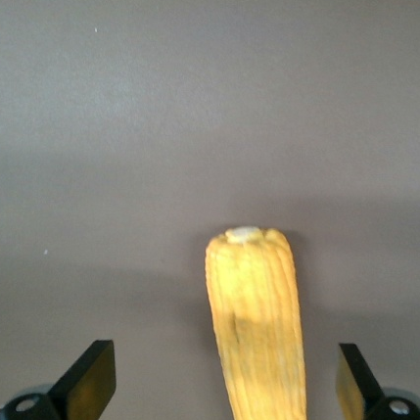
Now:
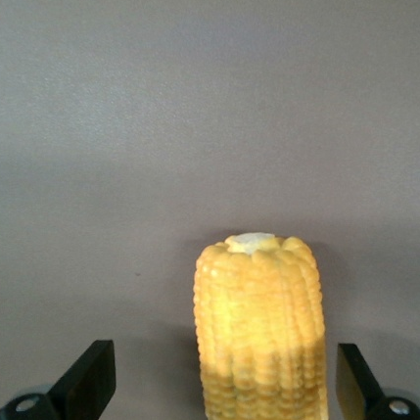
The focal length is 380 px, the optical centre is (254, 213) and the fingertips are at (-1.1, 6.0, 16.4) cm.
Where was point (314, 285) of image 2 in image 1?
[290, 267]
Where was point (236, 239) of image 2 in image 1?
[232, 232]
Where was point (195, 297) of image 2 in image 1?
[207, 281]
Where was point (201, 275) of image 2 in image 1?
[210, 262]
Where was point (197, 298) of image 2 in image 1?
[208, 279]
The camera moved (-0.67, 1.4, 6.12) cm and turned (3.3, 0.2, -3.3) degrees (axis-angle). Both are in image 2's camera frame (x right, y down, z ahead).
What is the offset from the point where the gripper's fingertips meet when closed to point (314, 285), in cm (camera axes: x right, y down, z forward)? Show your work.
In image 1: (290, 267)
Lens distortion: small
Corrected for the turn = (290, 267) rotated by (-3.3, -0.2, 3.3) degrees = (285, 291)
Shift in x = 285 - 314 = -29 px
Pixels from centre = 285 - 254 = 31 px
Depth = (focal length * move right - pixels from centre * move ahead) / shift = (380 * (-0.67) - 31 * 6.12) / (-29) = (-254.6 - 189.72) / (-29) = -444.32 / (-29) = 15.3 cm
Right of the camera = (x - centre x) * depth / focal length = (314 - 254) * 15.3 / 380 = 2.4 cm
Down from the camera = (y - centre y) * depth / focal length = (285 - 213) * 15.3 / 380 = 2.9 cm
From the fingertips = (right, down, depth) - fingertips = (2.4, 2.9, 15.3) - (-1.1, 6.0, 16.4) = (3.5, -3.1, -1.1) cm
Would closing now pinch that exact spot? no
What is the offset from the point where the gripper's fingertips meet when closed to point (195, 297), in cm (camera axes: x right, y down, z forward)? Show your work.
In image 1: (207, 281)
Lens distortion: small
Corrected for the turn = (207, 281) rotated by (-3.3, -0.2, 3.3) degrees = (201, 301)
Shift in x = 201 - 195 = 6 px, too small to triangulate
Depth by eye ≈ 14.9 cm
Right of the camera = (x - centre x) * depth / focal length = (195 - 254) * 14.9 / 380 = -2.3 cm
Down from the camera = (y - centre y) * depth / focal length = (297 - 213) * 14.9 / 380 = 3.3 cm
From the fingertips = (right, down, depth) - fingertips = (-2.3, 3.3, 14.9) - (-1.1, 6.0, 16.4) = (-1.2, -2.7, -1.5) cm
Would closing now pinch that exact spot? no
